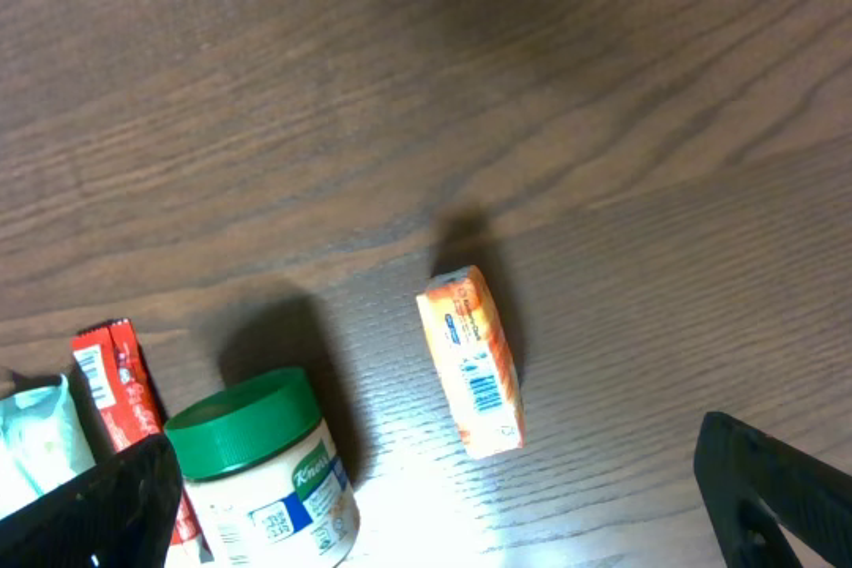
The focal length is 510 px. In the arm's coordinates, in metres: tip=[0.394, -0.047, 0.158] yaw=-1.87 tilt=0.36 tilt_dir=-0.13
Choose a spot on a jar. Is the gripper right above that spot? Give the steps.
Jar: at (265, 480)
Where the gripper would land: (442, 347)
Error right in the image ~ -0.072 m
Error up in the image ~ -0.055 m
Image right, in the arm's axes = (cos(yaw), sin(yaw)) = (cos(-1.87), sin(-1.87)) = (-0.295, -0.956)
Image up, in the arm's axes = (-sin(yaw), cos(yaw)) = (0.956, -0.295)
Move = error right * image right + error up * image up = -0.072 * (-0.295, -0.956) + (-0.055) * (0.956, -0.295) = (-0.031, 0.085) m
Goal = tip + move = (0.394, -0.047) + (-0.031, 0.085) = (0.363, 0.038) m
Distance to move = sqrt((-0.031)**2 + 0.085**2) = 0.090 m
Lined up (within 0.02 m)? 0.090 >= 0.02, so no
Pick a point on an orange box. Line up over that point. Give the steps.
Orange box: at (466, 338)
Where the gripper would land: (442, 347)
Error right in the image ~ 0.009 m
Error up in the image ~ 0.004 m
Image right, in the arm's axes = (cos(yaw), sin(yaw)) = (cos(-1.87), sin(-1.87)) = (-0.295, -0.956)
Image up, in the arm's axes = (-sin(yaw), cos(yaw)) = (0.956, -0.295)
Move = error right * image right + error up * image up = 0.009 * (-0.295, -0.956) + 0.004 * (0.956, -0.295) = (0.001, -0.010) m
Goal = tip + move = (0.394, -0.047) + (0.001, -0.010) = (0.395, -0.057) m
Distance to move = sqrt(0.001**2 + (-0.010)**2) = 0.010 m
Lined up already (within 0.02 m)? 0.010 < 0.02, so yes
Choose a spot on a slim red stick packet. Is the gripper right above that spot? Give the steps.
Slim red stick packet: at (104, 346)
Where the gripper would land: (442, 347)
Error right in the image ~ -0.180 m
Error up in the image ~ -0.013 m
Image right, in the arm's axes = (cos(yaw), sin(yaw)) = (cos(-1.87), sin(-1.87)) = (-0.295, -0.956)
Image up, in the arm's axes = (-sin(yaw), cos(yaw)) = (0.956, -0.295)
Move = error right * image right + error up * image up = -0.180 * (-0.295, -0.956) + (-0.013) * (0.956, -0.295) = (0.041, 0.176) m
Goal = tip + move = (0.394, -0.047) + (0.041, 0.176) = (0.435, 0.129) m
Distance to move = sqrt(0.041**2 + 0.176**2) = 0.181 m
Lined up (within 0.02 m)? 0.181 >= 0.02, so no
